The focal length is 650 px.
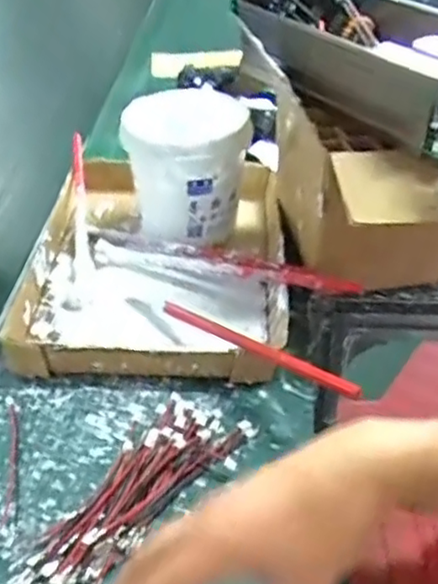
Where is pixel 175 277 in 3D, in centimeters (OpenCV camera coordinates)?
(-4.3, -1.3, 63.7)

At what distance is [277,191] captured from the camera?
0.737m

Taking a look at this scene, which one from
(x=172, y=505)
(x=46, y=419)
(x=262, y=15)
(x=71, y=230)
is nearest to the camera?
(x=172, y=505)

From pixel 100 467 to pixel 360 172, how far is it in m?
0.293

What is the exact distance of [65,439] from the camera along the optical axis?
1.602 feet

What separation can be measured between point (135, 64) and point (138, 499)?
897mm

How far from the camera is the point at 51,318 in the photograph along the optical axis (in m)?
0.595

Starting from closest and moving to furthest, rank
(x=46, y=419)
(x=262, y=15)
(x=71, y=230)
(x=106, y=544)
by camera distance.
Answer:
(x=106, y=544)
(x=46, y=419)
(x=262, y=15)
(x=71, y=230)

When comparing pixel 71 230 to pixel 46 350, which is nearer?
pixel 46 350

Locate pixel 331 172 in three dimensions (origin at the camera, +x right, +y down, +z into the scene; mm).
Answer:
(88, -93, 533)

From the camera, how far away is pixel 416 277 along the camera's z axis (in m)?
0.621

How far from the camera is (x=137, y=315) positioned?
593 mm

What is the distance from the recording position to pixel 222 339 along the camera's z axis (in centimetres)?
51.1

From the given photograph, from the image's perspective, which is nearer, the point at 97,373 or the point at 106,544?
the point at 106,544

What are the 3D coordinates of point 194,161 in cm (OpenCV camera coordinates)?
(-2.3, -11.9, 61.2)

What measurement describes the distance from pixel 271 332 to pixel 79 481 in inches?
8.22

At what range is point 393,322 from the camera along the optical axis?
24.90 inches

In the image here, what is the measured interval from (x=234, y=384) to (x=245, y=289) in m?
0.119

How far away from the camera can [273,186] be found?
75.3cm

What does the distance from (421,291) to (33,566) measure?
16.09 inches

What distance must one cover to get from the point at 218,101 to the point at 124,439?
36.6cm

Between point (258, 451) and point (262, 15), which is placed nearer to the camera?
point (258, 451)

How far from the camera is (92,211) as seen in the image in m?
0.731
